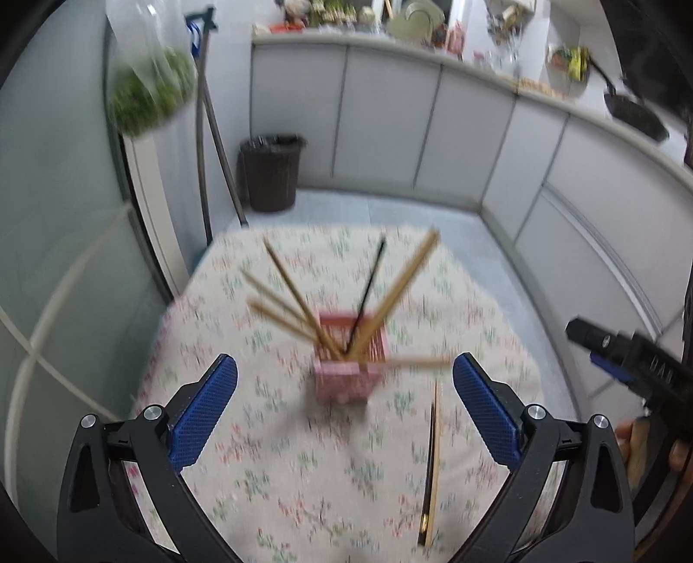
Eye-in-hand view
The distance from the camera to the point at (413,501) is 0.237 meters.
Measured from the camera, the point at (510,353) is 0.403 meters away.
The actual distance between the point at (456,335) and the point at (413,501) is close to 0.283 meters.
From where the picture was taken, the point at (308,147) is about 1.124 meters away.
